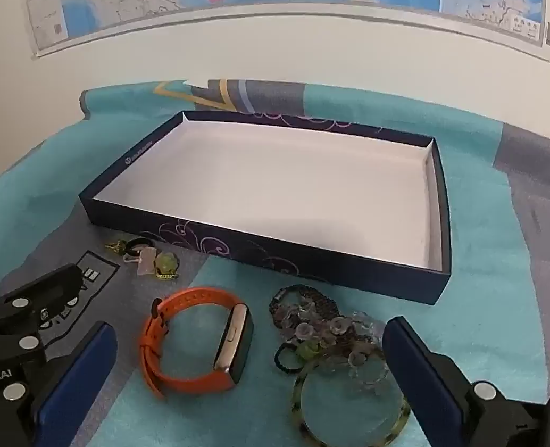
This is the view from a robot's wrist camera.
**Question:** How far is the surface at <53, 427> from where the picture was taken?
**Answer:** about 5.4 centimetres

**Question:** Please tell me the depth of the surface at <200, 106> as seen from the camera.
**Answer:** about 45.3 centimetres

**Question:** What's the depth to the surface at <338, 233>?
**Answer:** about 24.5 centimetres

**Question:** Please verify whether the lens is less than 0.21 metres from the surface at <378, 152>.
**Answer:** no

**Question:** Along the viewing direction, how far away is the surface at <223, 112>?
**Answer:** about 36.6 centimetres

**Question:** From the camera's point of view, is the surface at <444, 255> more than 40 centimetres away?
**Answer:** no

